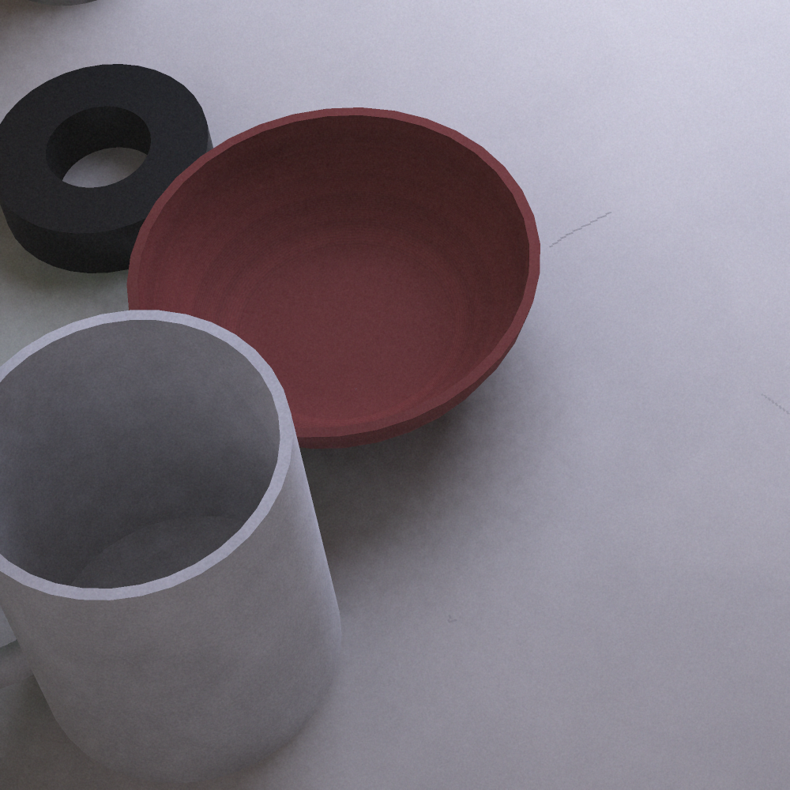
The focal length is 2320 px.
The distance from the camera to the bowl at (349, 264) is 67.9 cm.
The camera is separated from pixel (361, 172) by 68.0 cm.
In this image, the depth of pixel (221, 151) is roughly 66.8 cm.
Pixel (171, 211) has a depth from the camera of 66.1 cm.
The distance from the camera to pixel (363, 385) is 65.3 cm.
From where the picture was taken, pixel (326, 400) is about 65.2 cm away.
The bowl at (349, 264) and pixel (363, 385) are 4.4 cm apart.
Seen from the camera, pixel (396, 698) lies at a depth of 60.0 cm.
